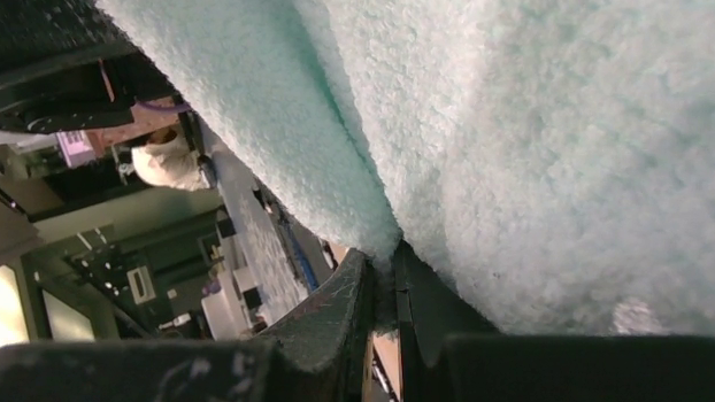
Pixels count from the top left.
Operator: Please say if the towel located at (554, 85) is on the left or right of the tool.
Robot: right
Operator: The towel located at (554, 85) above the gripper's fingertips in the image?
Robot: yes
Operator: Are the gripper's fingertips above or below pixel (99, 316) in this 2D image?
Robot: above
